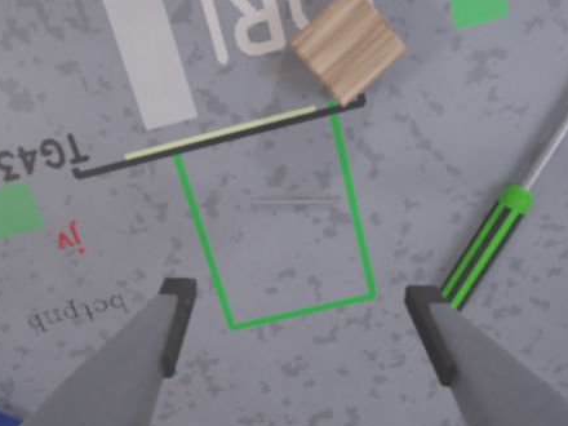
### Which is at less depth: the screwdriver at 519,195 or the block at 347,45?
block

### depth check: the spot at 167,387 vs the spot at 278,25, which is farther
spot at 167,387

### checking depth order, the spot at 3,325 or the spot at 422,35 nearer the camera?
spot at 422,35

